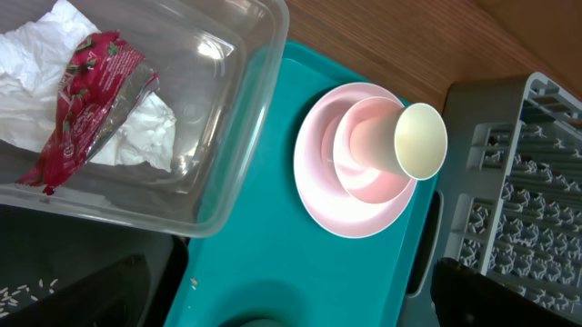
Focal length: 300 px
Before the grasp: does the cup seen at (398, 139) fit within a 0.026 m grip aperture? no
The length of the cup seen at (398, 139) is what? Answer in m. roughly 0.097 m
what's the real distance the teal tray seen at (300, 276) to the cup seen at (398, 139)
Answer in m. roughly 0.197 m
